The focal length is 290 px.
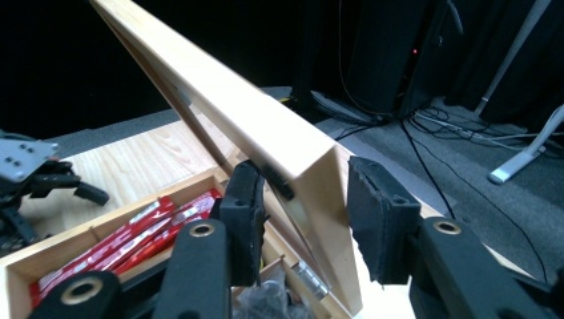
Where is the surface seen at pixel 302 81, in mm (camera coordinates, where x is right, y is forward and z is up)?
(119, 1629, 437)

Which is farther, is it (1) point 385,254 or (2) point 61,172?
(2) point 61,172

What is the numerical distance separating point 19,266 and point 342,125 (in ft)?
5.340

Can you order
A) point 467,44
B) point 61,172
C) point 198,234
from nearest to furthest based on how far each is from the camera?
point 198,234
point 61,172
point 467,44

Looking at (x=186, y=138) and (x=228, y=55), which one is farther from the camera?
(x=228, y=55)

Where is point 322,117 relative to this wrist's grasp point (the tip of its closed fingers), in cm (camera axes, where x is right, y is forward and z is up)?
(24.1, 165.4, 26.1)

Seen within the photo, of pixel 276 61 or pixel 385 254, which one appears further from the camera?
pixel 276 61

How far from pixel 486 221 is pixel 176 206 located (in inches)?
54.38

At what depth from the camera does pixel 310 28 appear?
1440 millimetres

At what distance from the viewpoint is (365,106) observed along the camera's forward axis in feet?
5.548

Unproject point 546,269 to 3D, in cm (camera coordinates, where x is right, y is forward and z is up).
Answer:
(100.3, 109.2, -41.7)

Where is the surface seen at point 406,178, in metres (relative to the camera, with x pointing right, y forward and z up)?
(0.616, 1.424, -0.096)

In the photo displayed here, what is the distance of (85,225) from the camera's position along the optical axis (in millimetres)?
291

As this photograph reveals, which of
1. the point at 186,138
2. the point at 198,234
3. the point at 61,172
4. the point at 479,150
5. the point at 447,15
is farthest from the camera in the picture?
the point at 479,150

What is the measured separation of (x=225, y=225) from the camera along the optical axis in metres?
0.071

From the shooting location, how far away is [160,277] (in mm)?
63

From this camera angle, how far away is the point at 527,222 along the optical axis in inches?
49.26

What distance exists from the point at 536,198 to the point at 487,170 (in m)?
0.230

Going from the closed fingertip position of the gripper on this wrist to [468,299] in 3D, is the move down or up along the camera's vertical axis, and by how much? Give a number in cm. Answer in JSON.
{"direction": "down", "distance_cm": 1.8}

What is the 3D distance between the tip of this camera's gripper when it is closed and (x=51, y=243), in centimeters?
28.9

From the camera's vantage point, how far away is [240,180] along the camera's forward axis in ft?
0.277

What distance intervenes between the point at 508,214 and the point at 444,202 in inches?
10.82

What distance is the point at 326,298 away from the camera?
249mm

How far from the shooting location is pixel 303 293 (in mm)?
262

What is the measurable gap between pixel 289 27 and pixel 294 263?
1529 millimetres

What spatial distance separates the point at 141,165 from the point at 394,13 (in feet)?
4.375

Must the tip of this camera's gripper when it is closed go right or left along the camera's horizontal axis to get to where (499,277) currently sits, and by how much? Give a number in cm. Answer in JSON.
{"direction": "right", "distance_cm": 3.2}
